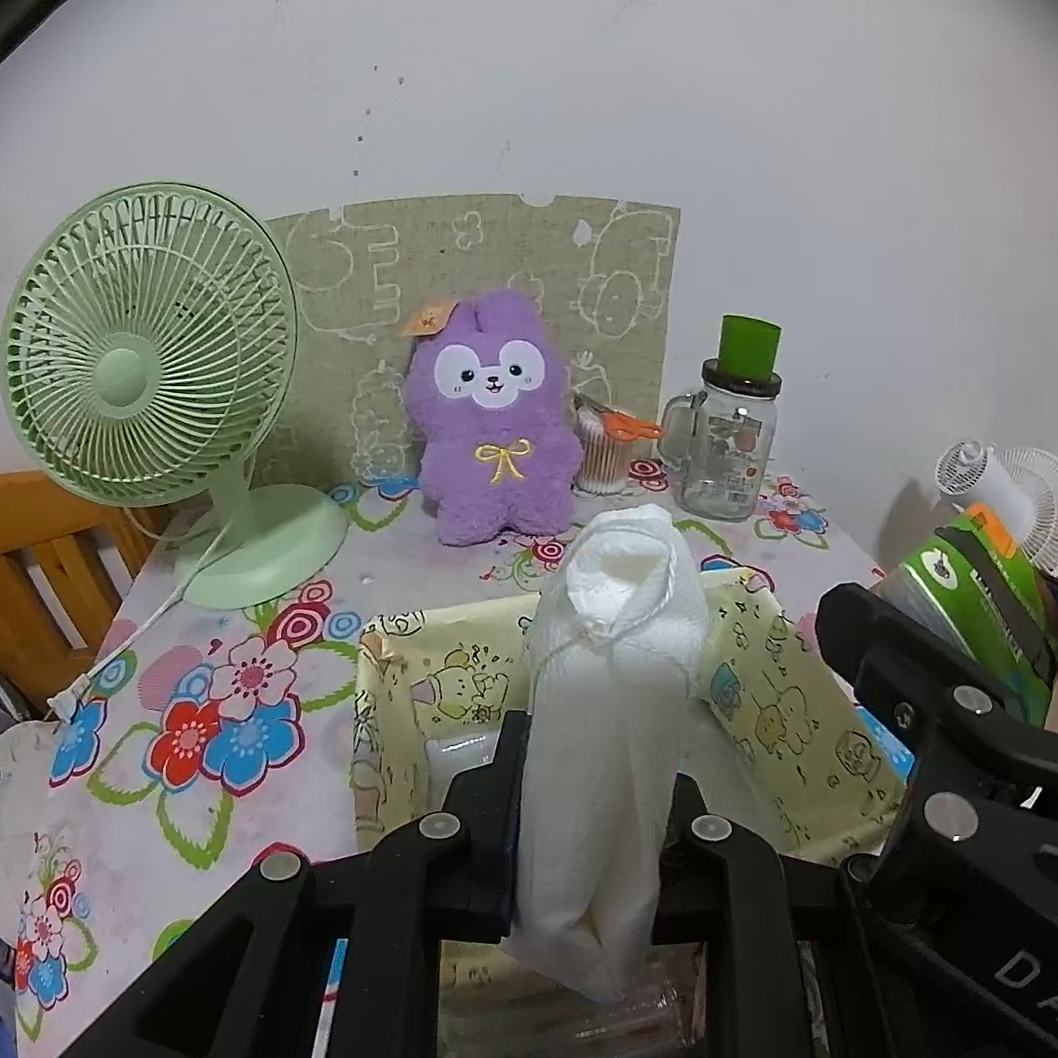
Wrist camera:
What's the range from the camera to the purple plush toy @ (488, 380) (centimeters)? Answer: 38.8 cm
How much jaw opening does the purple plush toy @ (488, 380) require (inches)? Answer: 4.7 in
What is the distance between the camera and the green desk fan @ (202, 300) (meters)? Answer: 0.195 m
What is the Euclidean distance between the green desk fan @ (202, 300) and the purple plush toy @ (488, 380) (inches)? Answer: 9.2 in
